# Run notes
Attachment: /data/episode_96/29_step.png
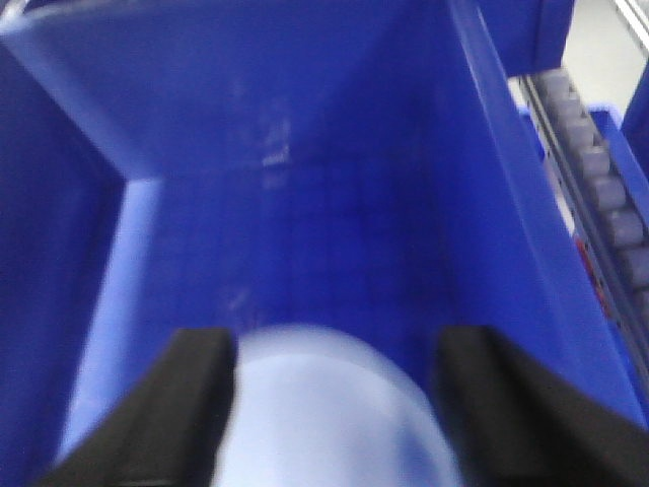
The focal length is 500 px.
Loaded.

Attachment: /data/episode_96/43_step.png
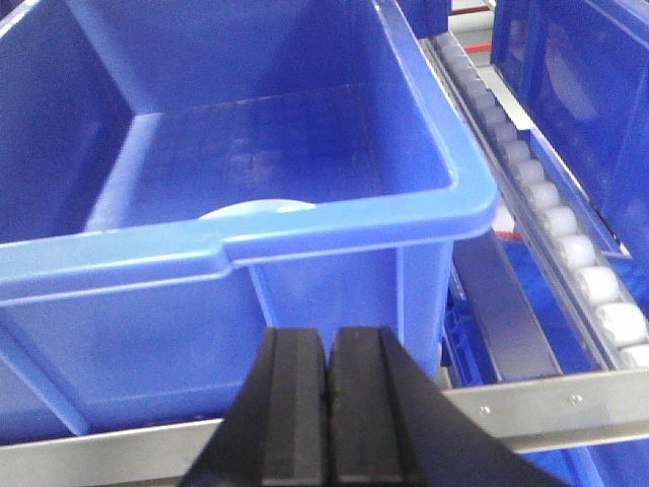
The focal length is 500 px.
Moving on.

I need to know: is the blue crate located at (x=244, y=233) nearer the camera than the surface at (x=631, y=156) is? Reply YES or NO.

YES.

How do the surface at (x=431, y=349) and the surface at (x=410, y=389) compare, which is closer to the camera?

The surface at (x=410, y=389).

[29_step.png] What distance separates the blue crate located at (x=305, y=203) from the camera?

46.1 cm.

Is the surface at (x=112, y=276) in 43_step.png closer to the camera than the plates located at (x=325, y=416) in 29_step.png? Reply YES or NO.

YES.

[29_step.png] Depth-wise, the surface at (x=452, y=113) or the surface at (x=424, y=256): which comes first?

The surface at (x=452, y=113).

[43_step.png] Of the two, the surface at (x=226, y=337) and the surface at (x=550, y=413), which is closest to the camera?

The surface at (x=226, y=337).

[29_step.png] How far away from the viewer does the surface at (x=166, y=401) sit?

8.7 cm.

